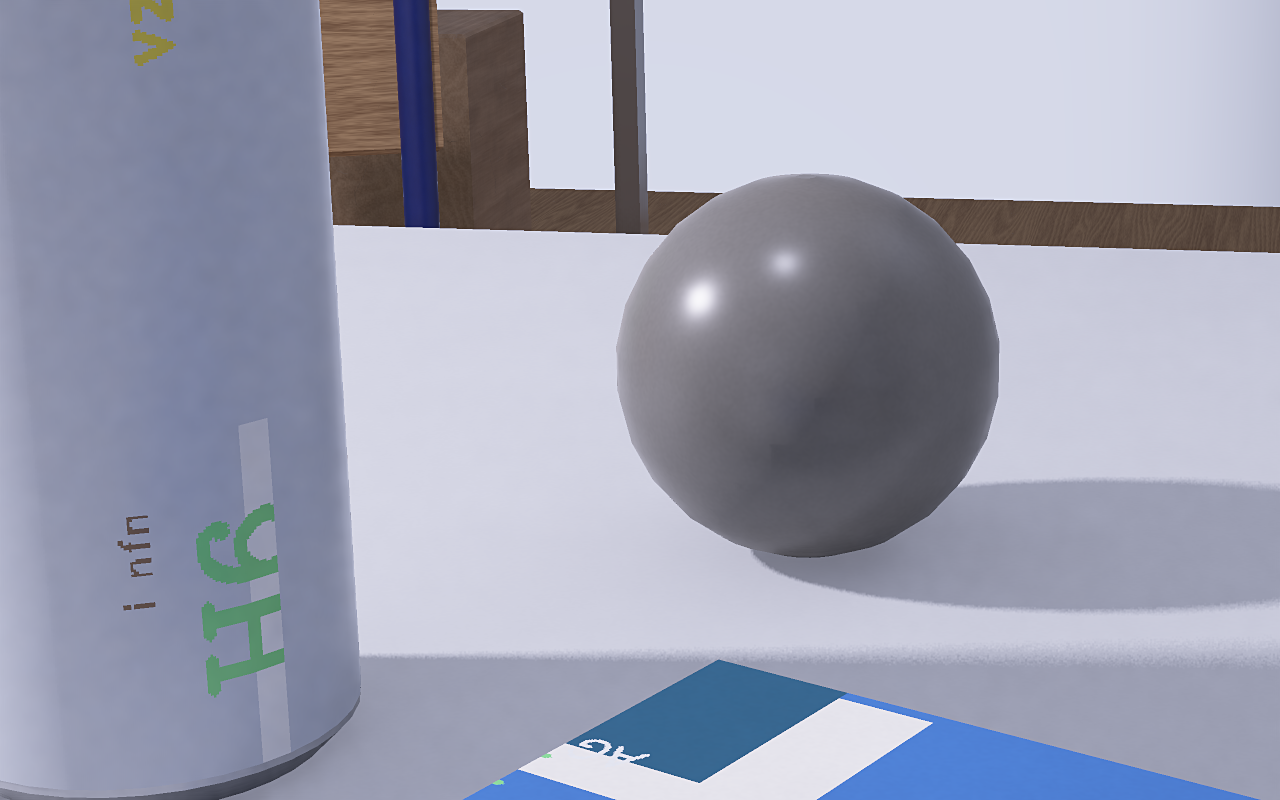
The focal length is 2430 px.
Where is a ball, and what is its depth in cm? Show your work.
Pixel: (808, 365)
Endpoints: (807, 174), (807, 557)
Size in pixels = 557 - 174 = 383 px
Physical size ≈ 5.5 cm
Distance = focal length × physical size / size in pixels = 2430 × 5.5 / 383 = 34.9 cm
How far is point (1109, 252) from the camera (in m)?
0.554
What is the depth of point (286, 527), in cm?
28.3
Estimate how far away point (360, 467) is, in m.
0.413
